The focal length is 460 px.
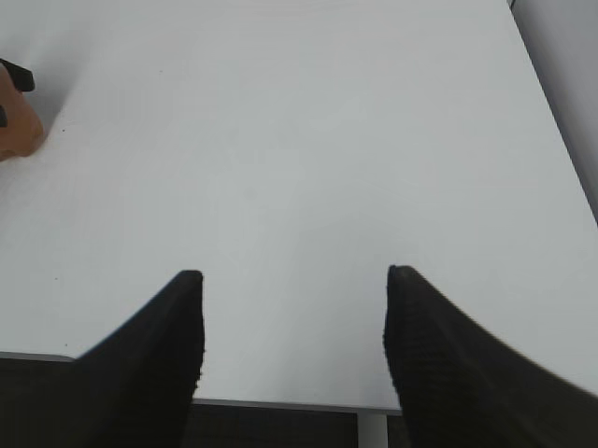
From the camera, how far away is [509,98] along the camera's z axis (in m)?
0.515

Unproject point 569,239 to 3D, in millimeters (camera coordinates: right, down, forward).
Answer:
(236, 26, 409)

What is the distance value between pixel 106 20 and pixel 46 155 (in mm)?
232

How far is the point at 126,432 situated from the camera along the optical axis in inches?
2.67

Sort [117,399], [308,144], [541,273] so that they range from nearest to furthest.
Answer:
[117,399], [541,273], [308,144]

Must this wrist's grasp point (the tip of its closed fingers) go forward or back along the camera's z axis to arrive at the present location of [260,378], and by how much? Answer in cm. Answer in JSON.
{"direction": "forward", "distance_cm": 21.3}

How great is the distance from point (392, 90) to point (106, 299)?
0.365 m

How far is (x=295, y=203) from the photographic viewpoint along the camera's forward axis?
426 millimetres

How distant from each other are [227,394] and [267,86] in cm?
33.3

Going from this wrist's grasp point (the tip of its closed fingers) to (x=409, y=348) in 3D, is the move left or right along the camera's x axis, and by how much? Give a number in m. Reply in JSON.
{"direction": "right", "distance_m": 0.025}

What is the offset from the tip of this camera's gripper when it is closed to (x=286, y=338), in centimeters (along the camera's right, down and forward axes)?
(-1.1, 7.3, 23.0)

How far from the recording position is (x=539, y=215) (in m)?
0.423

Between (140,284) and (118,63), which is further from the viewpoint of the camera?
(118,63)

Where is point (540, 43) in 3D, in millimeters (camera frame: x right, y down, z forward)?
(303, -211, 588)

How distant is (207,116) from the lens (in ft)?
1.609

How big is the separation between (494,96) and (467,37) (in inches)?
4.33

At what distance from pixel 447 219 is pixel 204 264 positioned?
0.721 feet

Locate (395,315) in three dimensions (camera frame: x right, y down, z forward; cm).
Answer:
(2.2, 2.6, 11.0)

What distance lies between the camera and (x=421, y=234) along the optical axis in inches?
16.07

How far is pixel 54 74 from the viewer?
0.527 meters

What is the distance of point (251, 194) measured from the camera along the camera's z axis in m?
0.431

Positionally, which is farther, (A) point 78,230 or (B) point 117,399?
(A) point 78,230

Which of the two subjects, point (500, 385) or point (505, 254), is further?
point (505, 254)

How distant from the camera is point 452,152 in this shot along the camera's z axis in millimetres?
466

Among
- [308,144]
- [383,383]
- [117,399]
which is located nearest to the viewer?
[117,399]

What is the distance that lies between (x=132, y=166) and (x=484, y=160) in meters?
0.348

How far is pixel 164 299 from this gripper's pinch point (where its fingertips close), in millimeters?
37
